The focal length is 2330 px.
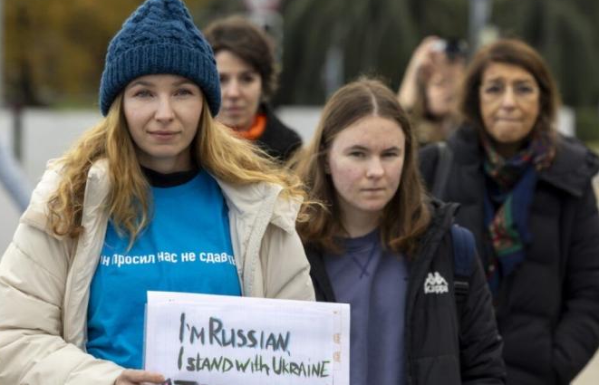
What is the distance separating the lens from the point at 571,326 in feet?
26.4

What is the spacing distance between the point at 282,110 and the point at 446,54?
22.4m

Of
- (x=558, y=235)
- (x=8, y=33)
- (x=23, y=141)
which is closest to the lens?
(x=558, y=235)

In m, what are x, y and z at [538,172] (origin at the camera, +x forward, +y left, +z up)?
(8.17, -0.84, 0.07)

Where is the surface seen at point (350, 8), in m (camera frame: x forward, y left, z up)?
(45.31, -0.99, 3.57)

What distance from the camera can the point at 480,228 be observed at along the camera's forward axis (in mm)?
8133

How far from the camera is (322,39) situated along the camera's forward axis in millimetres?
45421

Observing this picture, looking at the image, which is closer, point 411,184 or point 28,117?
point 411,184

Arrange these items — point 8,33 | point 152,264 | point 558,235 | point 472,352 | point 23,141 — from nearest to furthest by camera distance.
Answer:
1. point 152,264
2. point 472,352
3. point 558,235
4. point 23,141
5. point 8,33

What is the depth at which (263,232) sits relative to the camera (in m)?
5.55

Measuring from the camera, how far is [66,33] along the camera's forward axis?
64.3 meters

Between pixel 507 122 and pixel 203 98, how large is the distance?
2.94m

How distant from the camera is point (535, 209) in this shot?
8.17 meters

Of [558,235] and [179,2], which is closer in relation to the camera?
[179,2]

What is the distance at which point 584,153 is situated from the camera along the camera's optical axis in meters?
8.39

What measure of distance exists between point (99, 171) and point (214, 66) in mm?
502

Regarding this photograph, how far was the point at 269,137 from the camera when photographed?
8776mm

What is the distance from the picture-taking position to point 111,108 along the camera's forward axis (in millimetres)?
5666

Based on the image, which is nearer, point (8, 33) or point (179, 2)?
point (179, 2)

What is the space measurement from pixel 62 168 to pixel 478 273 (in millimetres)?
1639

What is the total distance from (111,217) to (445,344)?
4.46 feet

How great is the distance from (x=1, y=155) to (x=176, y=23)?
6.47 metres

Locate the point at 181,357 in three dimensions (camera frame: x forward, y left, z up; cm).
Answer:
(531, 27, -37)
